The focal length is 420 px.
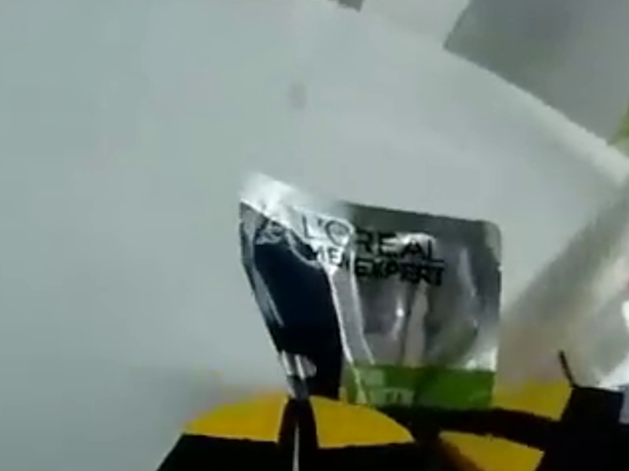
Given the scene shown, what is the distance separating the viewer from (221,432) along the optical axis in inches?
3.36

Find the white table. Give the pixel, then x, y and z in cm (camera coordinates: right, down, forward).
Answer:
(46,185), at (-16.3, -2.8, 21.8)

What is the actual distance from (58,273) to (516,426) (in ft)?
0.71

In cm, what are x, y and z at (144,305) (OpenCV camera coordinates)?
(-8.5, 3.6, 19.9)

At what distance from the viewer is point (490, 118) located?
2.281ft

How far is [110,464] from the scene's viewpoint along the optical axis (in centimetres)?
13.9

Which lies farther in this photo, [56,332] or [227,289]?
[227,289]

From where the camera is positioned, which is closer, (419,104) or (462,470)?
(462,470)

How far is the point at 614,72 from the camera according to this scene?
1.90 metres

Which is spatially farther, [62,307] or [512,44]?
[512,44]

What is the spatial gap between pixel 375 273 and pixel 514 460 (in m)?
0.09

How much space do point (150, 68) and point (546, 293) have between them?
0.37m

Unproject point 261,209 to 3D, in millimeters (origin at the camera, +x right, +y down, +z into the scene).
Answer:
(-18, -9, 140)

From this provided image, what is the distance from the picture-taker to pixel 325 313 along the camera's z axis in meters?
0.14

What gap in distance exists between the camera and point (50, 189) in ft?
0.72

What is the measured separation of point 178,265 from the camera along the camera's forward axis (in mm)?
225

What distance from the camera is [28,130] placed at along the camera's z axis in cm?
24.1

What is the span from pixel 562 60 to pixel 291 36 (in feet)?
8.23
